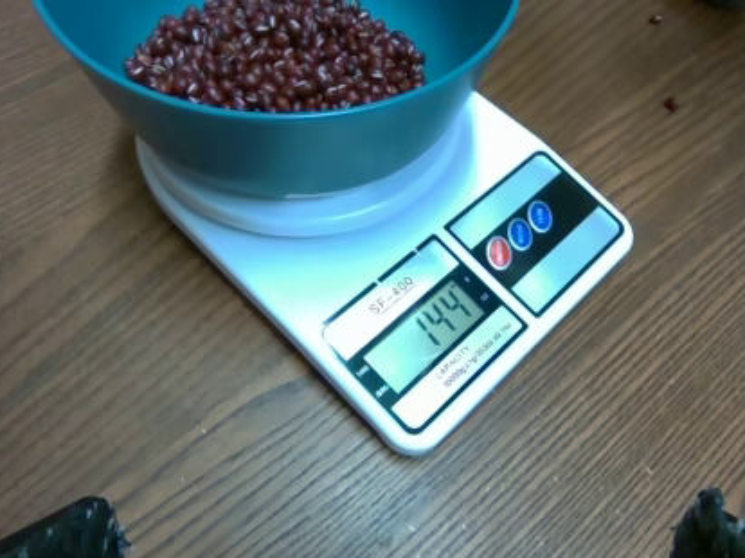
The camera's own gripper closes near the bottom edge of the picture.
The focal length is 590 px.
the display depth along approach from the jaw tips: 14.2 centimetres.
the teal bowl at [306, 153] sideways correction: Left: 3.1 centimetres.
the teal bowl forward offset from fingertips along the tool axis: 11.8 centimetres.
Gripper-view vertical move to the teal bowl: Up.
the white scale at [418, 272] side-to-side offset from the fingertips: Right: 0.5 centimetres.
